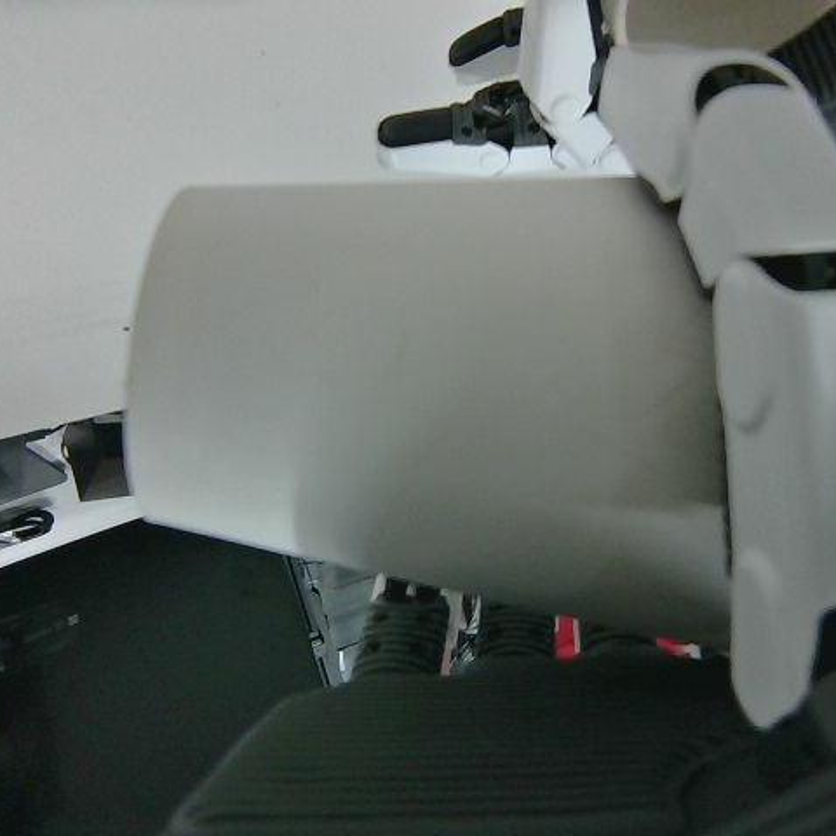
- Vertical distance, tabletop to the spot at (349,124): 0.000m
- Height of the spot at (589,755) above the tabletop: 0.331m
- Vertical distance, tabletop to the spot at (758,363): 0.305m
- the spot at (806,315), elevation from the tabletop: 0.305m
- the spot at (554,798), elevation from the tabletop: 0.333m
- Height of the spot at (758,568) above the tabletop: 0.321m
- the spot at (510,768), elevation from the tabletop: 0.329m
